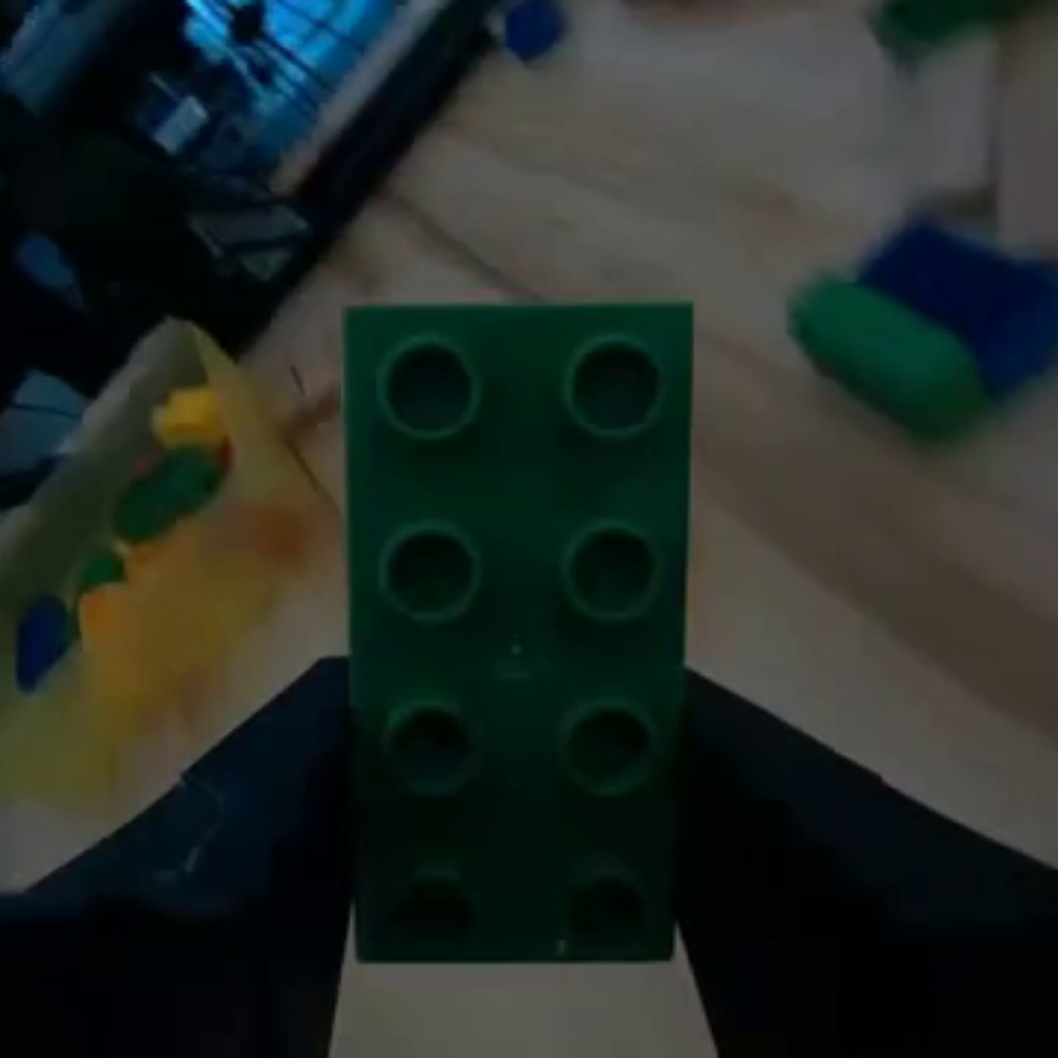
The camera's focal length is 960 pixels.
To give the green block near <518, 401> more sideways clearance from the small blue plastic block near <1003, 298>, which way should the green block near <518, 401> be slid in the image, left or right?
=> left
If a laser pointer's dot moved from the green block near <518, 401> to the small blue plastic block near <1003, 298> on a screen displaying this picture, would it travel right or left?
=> right
